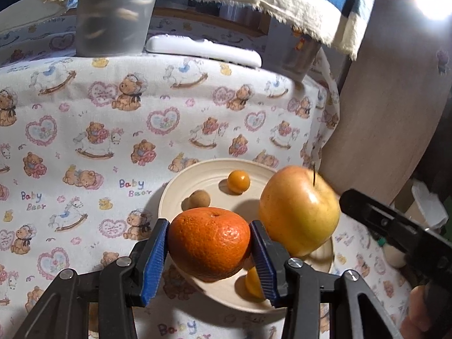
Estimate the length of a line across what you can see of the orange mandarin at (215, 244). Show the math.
Actual span: about 4.6 cm
Endpoints: (167, 244), (251, 244)
Span in pixels = 251 - 167 = 84 px
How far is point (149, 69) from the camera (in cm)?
16.8
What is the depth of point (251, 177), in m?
0.27
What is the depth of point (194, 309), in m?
0.14
